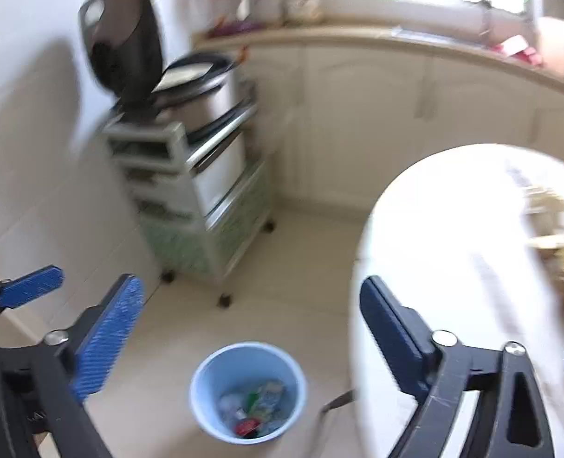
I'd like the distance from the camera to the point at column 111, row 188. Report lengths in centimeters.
The camera is 81.3 cm from the point at column 111, row 188.
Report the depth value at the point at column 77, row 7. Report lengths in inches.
I'd say 18.3 in.
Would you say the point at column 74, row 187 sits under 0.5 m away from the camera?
No.
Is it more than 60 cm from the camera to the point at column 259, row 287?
Yes.
